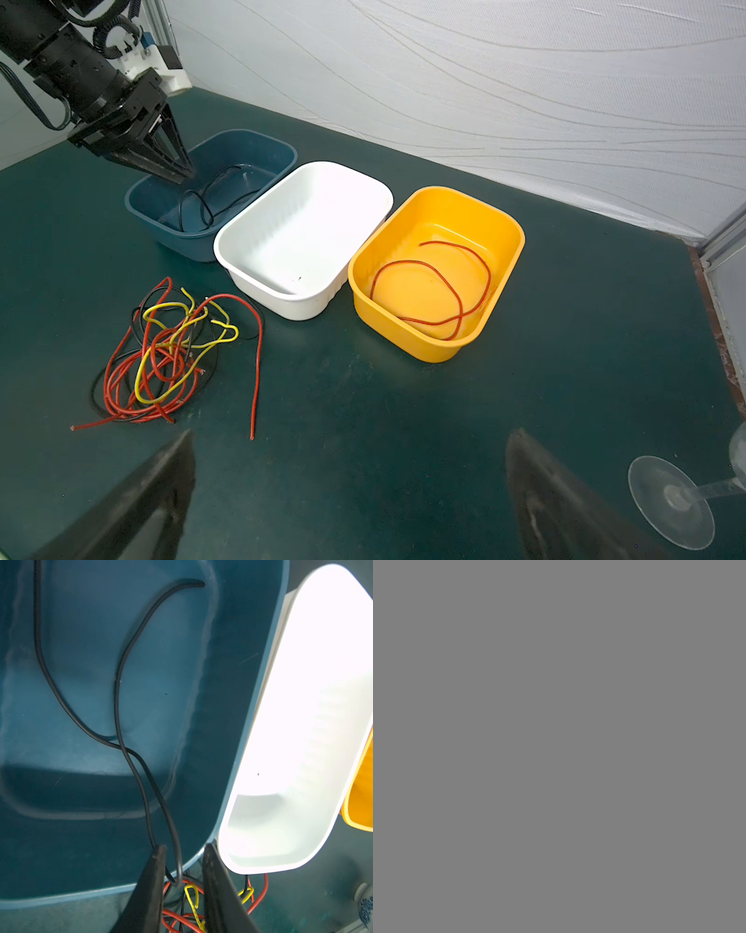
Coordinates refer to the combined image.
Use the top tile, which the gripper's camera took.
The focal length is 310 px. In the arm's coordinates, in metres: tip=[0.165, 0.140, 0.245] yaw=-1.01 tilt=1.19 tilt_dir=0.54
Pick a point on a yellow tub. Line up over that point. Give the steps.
Yellow tub: at (397, 334)
Going straight down, the gripper lands at: (336, 525)
Gap right in the image ≈ 0.065 m
Gap up in the image ≈ 0.156 m
Image right, in the arm's axes = (cos(yaw), sin(yaw)) = (cos(-1.01), sin(-1.01)) = (0.532, -0.847)
Image up, in the arm's axes = (-sin(yaw), cos(yaw)) = (0.847, 0.532)
Move = gap right · image right + gap up · image up = 0.065 · (0.532, -0.847) + 0.156 · (0.847, 0.532) = (0.167, 0.028) m
New position = tip + move = (0.165, 0.140) + (0.167, 0.028) = (0.332, 0.168) m
Length of the move = √(0.167² + 0.028²) = 0.169 m
Lined up to begin with (within 0.02 m)? 0.169 ≥ 0.02, so no
